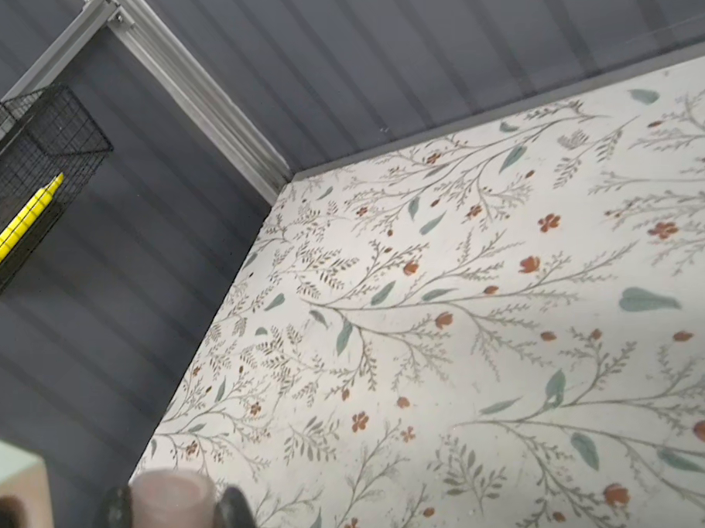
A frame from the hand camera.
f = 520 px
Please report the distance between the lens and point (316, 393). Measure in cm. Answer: around 51.1 cm
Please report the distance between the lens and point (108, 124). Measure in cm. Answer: around 64.9 cm
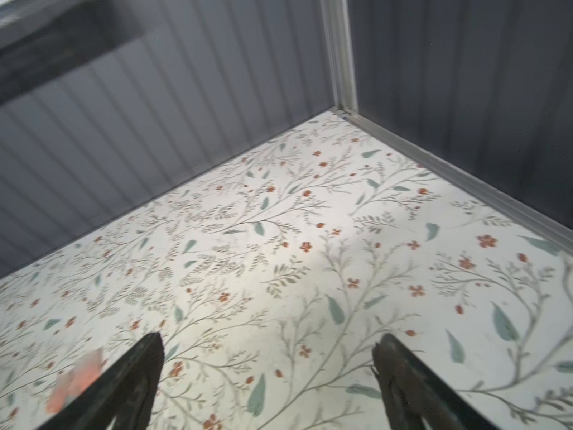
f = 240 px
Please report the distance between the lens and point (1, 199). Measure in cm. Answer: around 47.9 cm
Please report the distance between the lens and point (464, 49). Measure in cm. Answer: around 31.0 cm
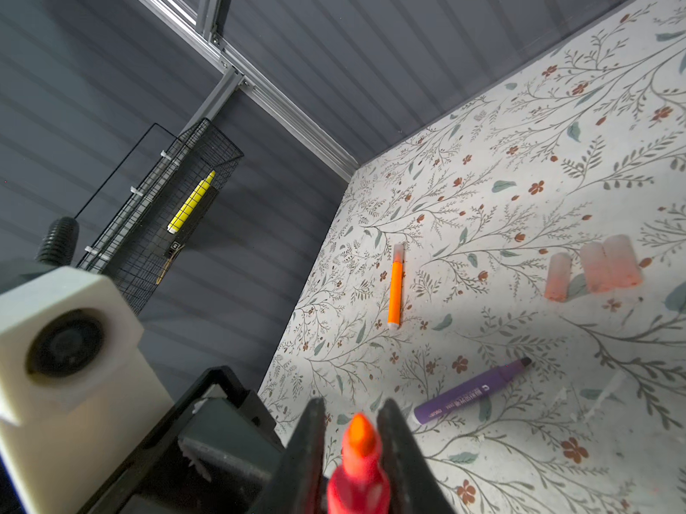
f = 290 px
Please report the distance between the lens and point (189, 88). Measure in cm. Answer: around 65.7 cm
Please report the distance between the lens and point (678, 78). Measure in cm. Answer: around 24.7 cm
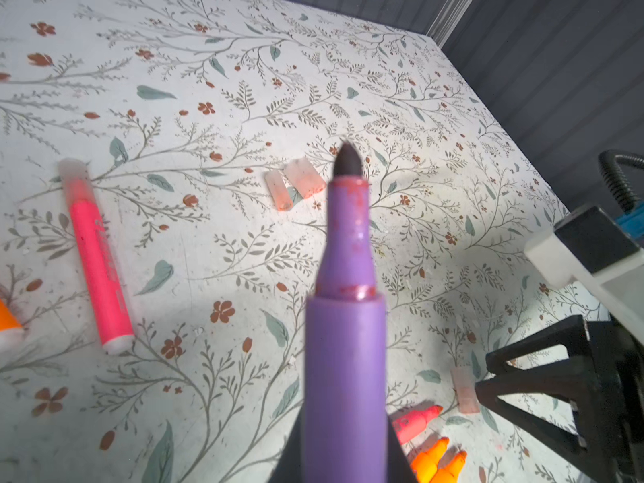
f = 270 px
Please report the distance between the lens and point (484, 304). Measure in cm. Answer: around 30.5 cm
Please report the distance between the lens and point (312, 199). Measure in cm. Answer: around 28.5 cm
